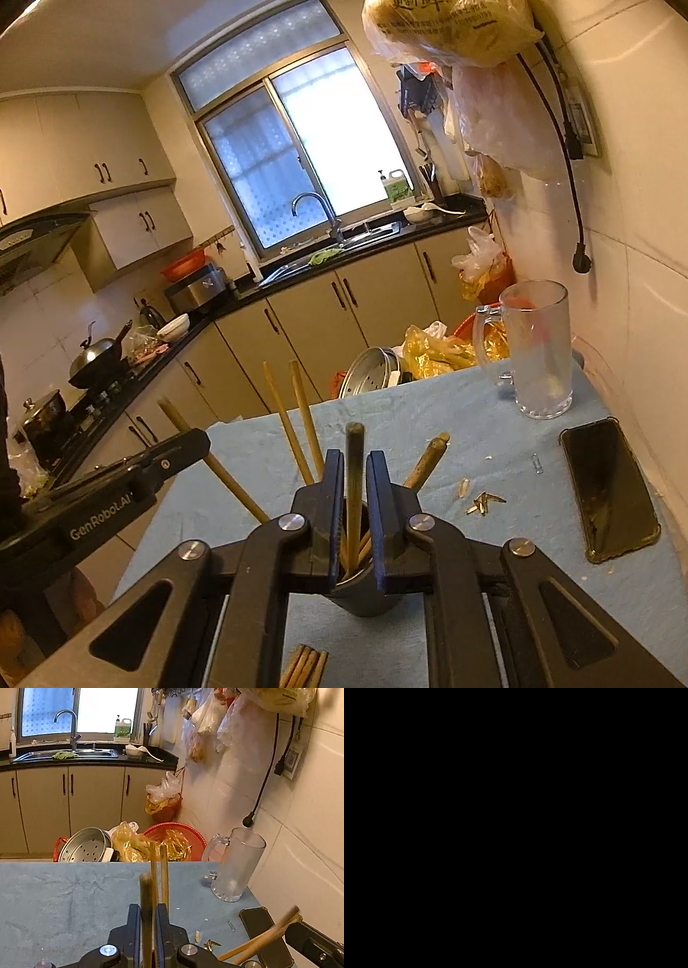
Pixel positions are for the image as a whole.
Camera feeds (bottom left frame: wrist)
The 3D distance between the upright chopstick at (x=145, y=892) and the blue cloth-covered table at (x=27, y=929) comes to 30.2 cm.
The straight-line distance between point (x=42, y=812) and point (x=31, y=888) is 110.3 cm.
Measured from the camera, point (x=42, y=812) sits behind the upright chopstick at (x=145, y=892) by 112.1 cm.
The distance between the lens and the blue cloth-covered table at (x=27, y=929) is 25.7 cm.
